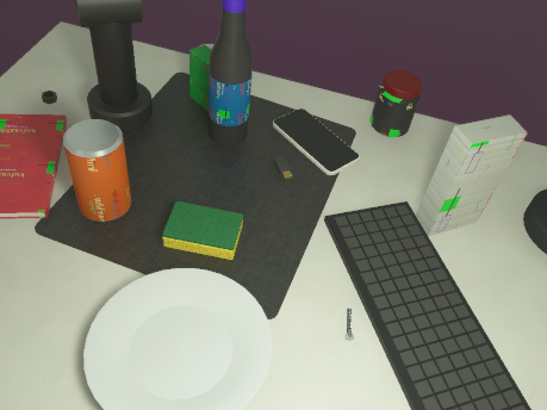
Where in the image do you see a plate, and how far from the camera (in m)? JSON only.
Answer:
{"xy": [178, 352], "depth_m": 0.621}

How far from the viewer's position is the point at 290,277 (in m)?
0.705

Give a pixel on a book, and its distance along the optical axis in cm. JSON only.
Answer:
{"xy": [1, 167], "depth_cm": 76.7}

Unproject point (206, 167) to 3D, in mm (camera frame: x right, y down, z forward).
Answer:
(-97, -55, 820)

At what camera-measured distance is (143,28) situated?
8.949 feet

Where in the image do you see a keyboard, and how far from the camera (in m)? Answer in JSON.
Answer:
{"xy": [434, 343], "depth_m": 0.642}

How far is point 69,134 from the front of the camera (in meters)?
0.663

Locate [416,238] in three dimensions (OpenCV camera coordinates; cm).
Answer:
(19.5, 4.6, 74.7)

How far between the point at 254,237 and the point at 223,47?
0.255m

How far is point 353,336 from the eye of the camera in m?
0.652

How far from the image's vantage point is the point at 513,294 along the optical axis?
720mm

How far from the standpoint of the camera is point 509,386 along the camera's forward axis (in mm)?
614

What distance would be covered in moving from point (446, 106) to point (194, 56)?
1963 mm

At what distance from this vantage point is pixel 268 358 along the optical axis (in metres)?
0.608

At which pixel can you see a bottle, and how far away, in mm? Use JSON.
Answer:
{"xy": [230, 74], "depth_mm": 757}

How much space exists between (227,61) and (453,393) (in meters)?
0.499

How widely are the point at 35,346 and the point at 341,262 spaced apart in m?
0.371

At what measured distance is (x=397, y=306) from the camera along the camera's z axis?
0.672 meters
